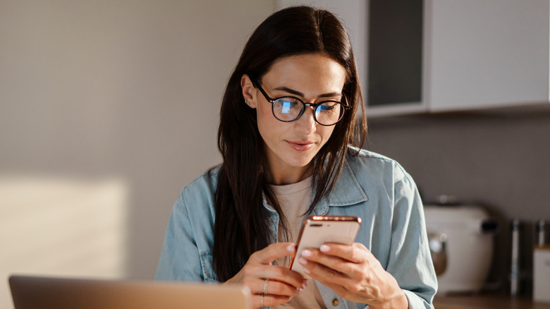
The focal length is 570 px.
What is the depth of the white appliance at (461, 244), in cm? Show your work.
Edge pixels: (460, 205), (460, 292)
Physical span ~ 30.7 cm
Span in the image = 292 - 205 = 87 px
Depth = focal length * physical span / span in the image = 570 * 30.7 / 87 = 201.1 cm
